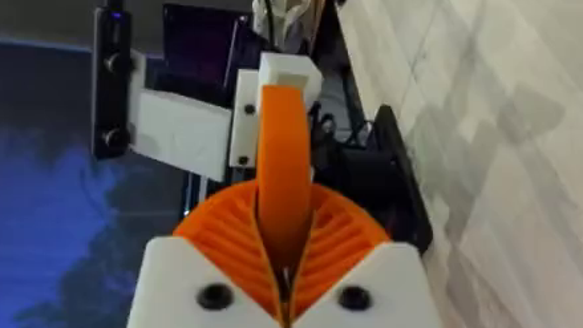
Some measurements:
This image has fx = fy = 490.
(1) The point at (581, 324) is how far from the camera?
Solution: It's 27.2 centimetres away.
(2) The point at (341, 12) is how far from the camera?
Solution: It's 84.1 centimetres away.
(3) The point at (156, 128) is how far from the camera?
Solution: It's 39.4 centimetres away.
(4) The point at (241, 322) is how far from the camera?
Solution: It's 13.1 centimetres away.
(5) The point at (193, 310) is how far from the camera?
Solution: It's 13.4 centimetres away.
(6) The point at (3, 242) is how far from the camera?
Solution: It's 225.6 centimetres away.
